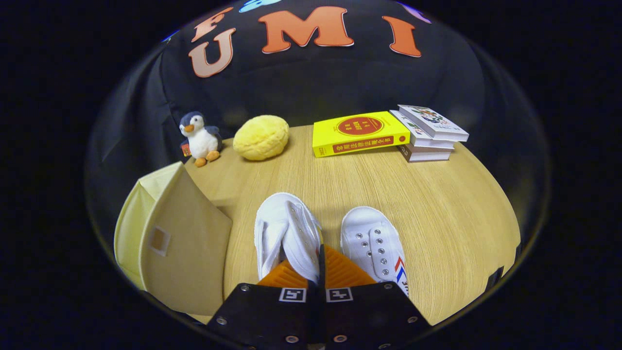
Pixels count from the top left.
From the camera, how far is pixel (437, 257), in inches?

7.2

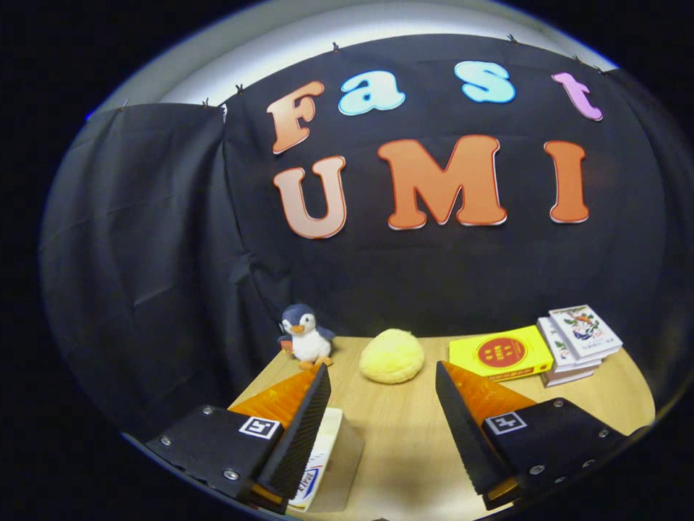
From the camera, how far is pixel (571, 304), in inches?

19.7

